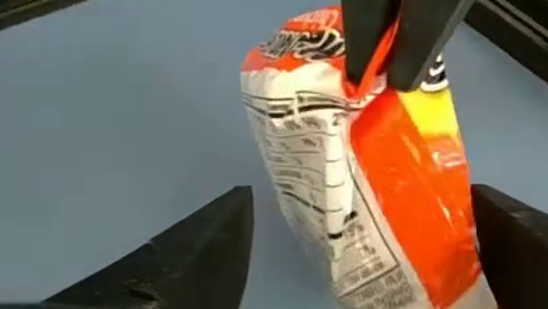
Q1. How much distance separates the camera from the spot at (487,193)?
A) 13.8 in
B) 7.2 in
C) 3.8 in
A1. C) 3.8 in

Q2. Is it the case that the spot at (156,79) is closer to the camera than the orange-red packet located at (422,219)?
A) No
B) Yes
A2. A) No

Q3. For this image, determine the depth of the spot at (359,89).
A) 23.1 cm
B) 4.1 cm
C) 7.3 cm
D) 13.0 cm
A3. C) 7.3 cm

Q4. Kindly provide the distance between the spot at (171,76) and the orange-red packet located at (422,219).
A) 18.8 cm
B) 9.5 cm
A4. A) 18.8 cm

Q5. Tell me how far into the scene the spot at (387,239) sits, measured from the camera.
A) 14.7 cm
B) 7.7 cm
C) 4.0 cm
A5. B) 7.7 cm

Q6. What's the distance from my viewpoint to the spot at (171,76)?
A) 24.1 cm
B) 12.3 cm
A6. A) 24.1 cm

